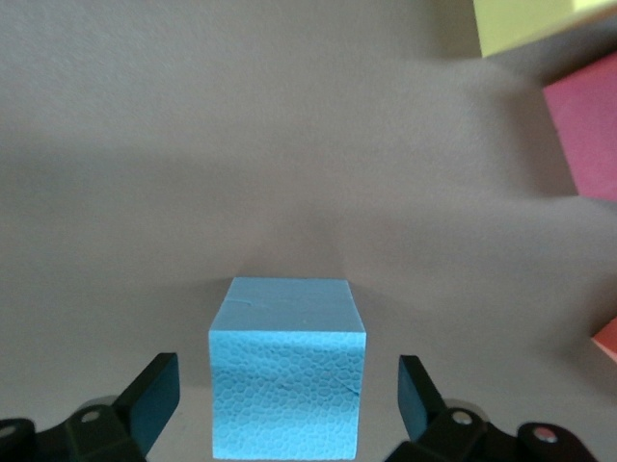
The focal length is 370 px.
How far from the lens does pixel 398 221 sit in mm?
191

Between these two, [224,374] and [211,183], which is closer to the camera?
[224,374]

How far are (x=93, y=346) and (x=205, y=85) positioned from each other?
0.152 metres

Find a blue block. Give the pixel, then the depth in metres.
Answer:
(288, 375), 0.138 metres

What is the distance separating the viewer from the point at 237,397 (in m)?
0.140

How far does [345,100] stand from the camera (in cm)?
17.6

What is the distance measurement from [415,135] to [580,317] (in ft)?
0.457

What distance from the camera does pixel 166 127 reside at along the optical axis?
0.583 ft

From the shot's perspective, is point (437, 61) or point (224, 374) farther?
point (437, 61)

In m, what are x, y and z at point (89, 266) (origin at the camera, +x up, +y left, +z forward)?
(-0.016, 0.116, 0.193)

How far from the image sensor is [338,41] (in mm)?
170

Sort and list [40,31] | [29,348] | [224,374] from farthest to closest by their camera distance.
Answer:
1. [29,348]
2. [40,31]
3. [224,374]

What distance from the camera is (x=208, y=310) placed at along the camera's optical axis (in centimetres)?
20.0

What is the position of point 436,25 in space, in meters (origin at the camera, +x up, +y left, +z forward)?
(0.096, -0.057, 0.170)

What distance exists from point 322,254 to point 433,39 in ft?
0.376

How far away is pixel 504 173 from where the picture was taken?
186 millimetres

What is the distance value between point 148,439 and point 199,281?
84 mm

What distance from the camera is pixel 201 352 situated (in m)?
0.206
